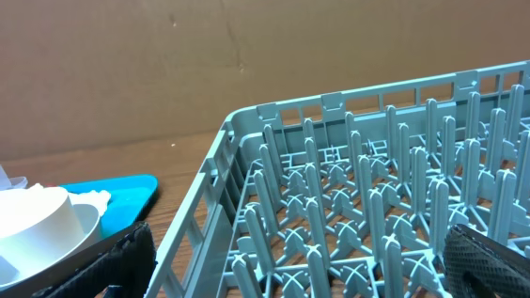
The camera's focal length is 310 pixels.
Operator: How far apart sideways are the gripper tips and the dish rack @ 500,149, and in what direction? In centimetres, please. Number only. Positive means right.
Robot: +23.2
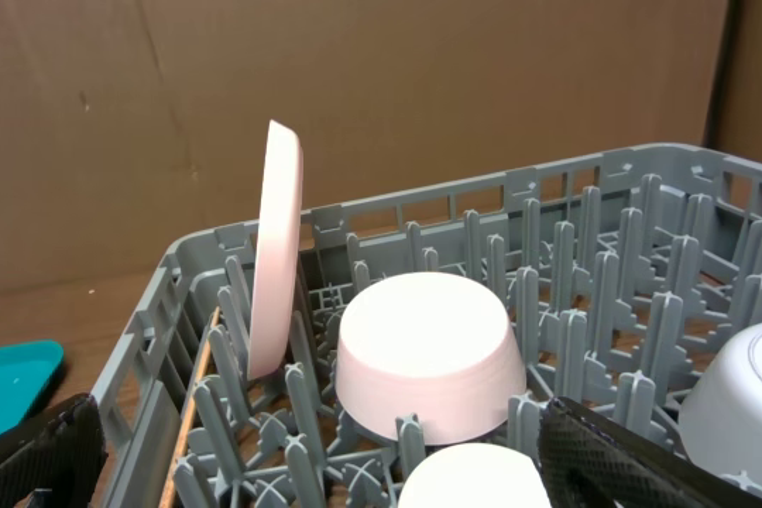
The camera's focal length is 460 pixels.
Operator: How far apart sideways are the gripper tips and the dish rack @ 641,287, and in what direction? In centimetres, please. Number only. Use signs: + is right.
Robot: +27.3
